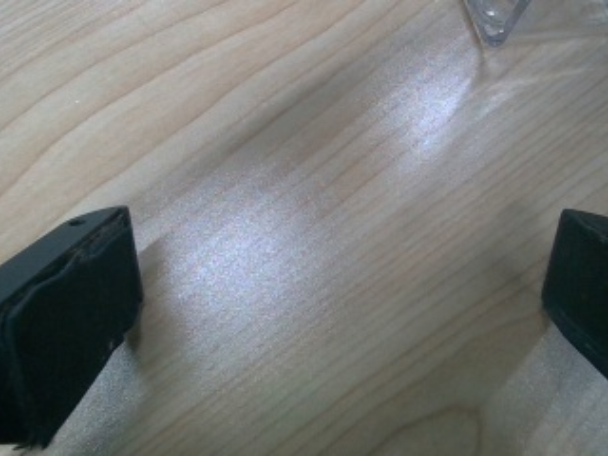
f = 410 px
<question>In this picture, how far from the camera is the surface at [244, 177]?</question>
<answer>10.7 centimetres</answer>
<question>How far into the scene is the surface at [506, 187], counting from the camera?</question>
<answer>10.7 centimetres</answer>
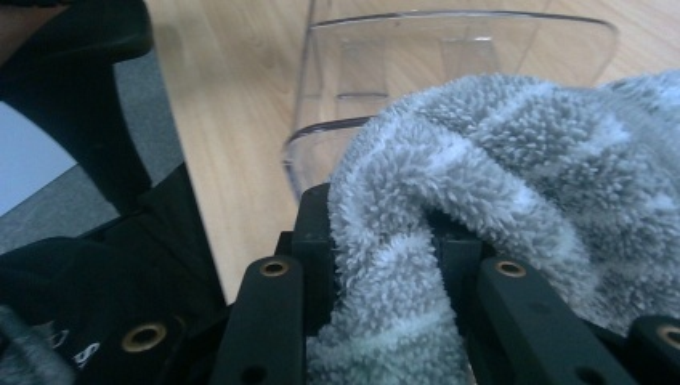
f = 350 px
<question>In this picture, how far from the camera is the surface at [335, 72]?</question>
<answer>32.3 centimetres</answer>
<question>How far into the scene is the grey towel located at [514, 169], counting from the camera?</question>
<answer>8.4 centimetres</answer>
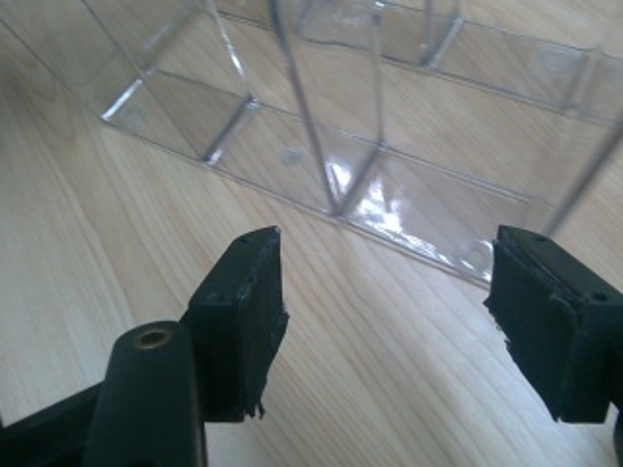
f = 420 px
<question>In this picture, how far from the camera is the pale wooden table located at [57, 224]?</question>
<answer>23.0 centimetres</answer>
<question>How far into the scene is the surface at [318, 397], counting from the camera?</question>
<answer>16.6 centimetres</answer>
